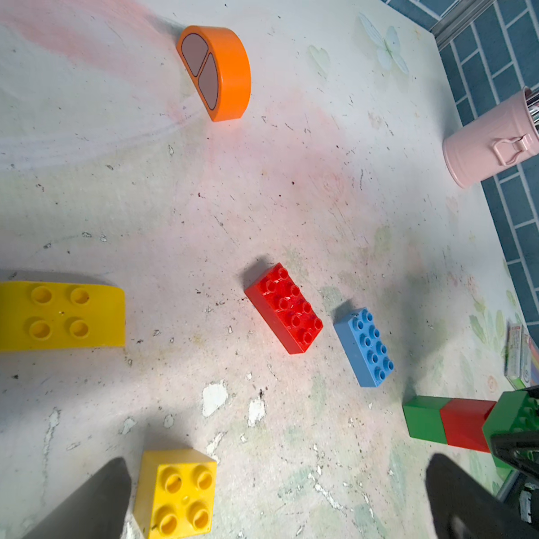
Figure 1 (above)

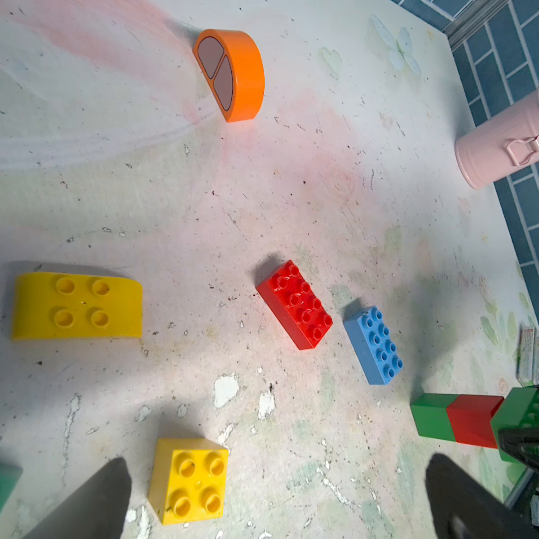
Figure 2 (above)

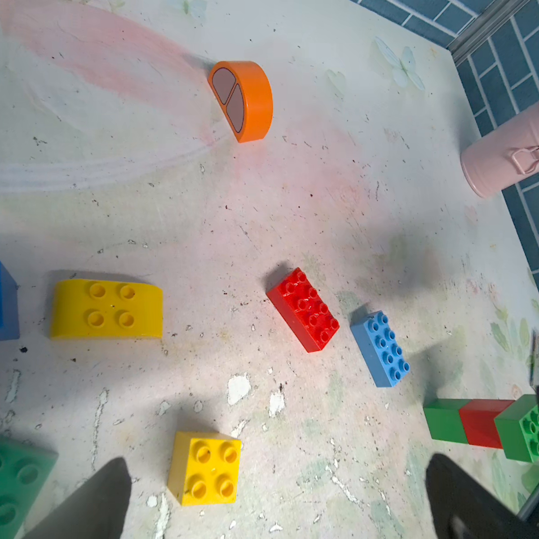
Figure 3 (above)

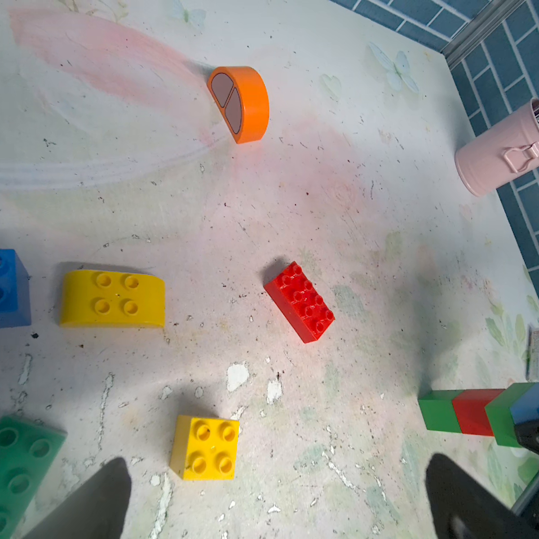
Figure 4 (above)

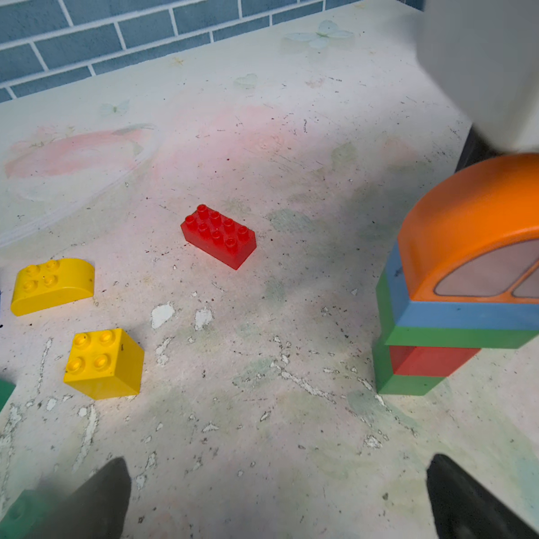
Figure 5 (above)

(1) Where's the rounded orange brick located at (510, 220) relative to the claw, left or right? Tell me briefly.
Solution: Going by the photo, right.
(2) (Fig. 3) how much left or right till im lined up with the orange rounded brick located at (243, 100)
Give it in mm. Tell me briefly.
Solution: My estimate is 30 mm to the left.
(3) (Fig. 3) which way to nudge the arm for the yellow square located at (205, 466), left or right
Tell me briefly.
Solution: I'm going with left.
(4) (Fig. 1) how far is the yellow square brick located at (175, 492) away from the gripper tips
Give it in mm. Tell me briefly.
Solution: Looks like 84 mm.
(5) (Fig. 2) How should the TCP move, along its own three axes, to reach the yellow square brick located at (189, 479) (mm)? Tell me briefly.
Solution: Shift 45 mm to the left, 62 mm down and 34 mm forward.
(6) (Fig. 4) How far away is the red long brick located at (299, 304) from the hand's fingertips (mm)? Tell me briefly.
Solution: The red long brick located at (299, 304) is 175 mm away.
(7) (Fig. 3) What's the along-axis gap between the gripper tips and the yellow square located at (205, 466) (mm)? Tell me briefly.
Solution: Around 48 mm forward.
